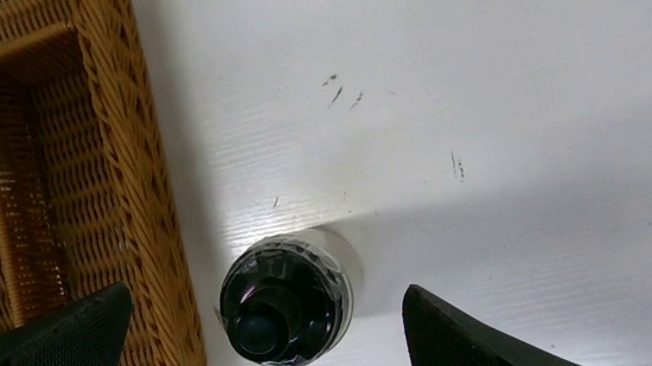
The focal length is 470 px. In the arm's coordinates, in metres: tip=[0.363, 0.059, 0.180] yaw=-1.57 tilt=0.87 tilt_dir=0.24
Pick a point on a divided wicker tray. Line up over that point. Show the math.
Divided wicker tray: pixel (18, 44)
Spot straight below the gripper: (304, 273)
Offset right in the picture: about -0.194 m
Offset up in the picture: about 0.132 m
Picture right, in the arm's axes = (cos(yaw), sin(yaw)) = (cos(-1.57), sin(-1.57)) = (0.001, -1.000)
Picture up, in the arm's axes = (-sin(yaw), cos(yaw)) = (1.000, 0.001)
Move = offset right * picture right + offset up * picture up = -0.194 * (0.001, -1.000) + 0.132 * (1.000, 0.001) = (0.132, 0.194) m
Target = tip + move = (0.363, 0.059) + (0.132, 0.194) = (0.495, 0.253) m
Length of the move = sqrt(0.132^2 + 0.194^2) = 0.235 m
Lined up to begin with (within 0.02 m)? 0.235 >= 0.02, so no
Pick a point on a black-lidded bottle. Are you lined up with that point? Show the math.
Black-lidded bottle: pixel (287, 293)
Spot straight below the gripper: (304, 273)
Offset right in the picture: about -0.005 m
Offset up in the picture: about -0.007 m
Picture right, in the arm's axes = (cos(yaw), sin(yaw)) = (cos(-1.57), sin(-1.57)) = (0.001, -1.000)
Picture up, in the arm's axes = (-sin(yaw), cos(yaw)) = (1.000, 0.001)
Move = offset right * picture right + offset up * picture up = -0.005 * (0.001, -1.000) + (-0.007) * (1.000, 0.001) = (-0.007, 0.005) m
Target = tip + move = (0.363, 0.059) + (-0.007, 0.005) = (0.356, 0.064) m
Length of the move = sqrt((-0.007)^2 + 0.005^2) = 0.009 m
Lined up (within 0.02 m)? 0.009 < 0.02, so yes
